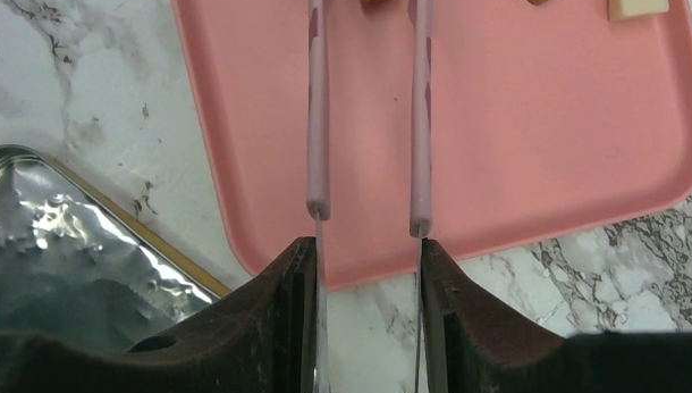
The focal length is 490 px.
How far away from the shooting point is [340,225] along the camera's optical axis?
0.223 metres

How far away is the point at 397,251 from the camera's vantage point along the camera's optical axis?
0.221 m

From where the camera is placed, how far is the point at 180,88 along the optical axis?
226 mm

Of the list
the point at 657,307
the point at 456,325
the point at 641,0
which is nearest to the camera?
the point at 456,325

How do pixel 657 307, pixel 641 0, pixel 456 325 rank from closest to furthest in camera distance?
pixel 456 325, pixel 641 0, pixel 657 307

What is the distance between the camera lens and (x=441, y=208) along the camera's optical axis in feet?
0.725

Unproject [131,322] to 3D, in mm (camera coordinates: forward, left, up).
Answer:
(227, 95, -55)

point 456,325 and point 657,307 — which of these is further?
point 657,307

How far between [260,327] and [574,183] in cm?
18.2

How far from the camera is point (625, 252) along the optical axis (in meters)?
0.222

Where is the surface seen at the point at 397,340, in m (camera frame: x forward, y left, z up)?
(0.227, -0.024, -0.066)

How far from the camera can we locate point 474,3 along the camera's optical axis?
0.711 ft

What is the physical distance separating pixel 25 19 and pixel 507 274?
24.5 centimetres

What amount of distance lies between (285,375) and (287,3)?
0.571 ft

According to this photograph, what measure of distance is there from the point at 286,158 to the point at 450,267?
12.5cm

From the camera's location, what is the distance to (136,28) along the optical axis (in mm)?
225

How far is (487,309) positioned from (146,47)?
0.199m

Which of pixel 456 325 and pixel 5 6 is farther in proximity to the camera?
pixel 5 6

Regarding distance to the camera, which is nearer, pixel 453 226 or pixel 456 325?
pixel 456 325

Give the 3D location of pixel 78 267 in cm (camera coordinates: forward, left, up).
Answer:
(22.7, 11.7, -3.1)

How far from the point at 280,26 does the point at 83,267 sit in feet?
0.452

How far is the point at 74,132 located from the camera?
0.748 ft

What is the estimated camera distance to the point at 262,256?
22.4cm
